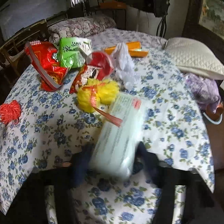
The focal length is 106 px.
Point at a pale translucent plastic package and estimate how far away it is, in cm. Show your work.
Pixel: (119, 136)
Edge pixels: (101, 128), (139, 141)
Size in the image = sqrt((139 - 101)**2 + (141 - 128)**2) = 40 px
Physical size ~ 4.4 cm
Depth = focal length * physical size / size in the image = 106 * 4.4 / 40 = 11.7 cm
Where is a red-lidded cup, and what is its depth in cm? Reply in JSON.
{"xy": [101, 65], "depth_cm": 15.5}
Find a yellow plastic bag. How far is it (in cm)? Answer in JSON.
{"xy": [97, 95], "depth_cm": 13.3}
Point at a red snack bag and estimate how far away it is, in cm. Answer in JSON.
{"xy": [45, 65], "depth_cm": 14.4}
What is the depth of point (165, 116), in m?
0.142
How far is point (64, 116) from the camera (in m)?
0.147
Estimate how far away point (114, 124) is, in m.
0.116
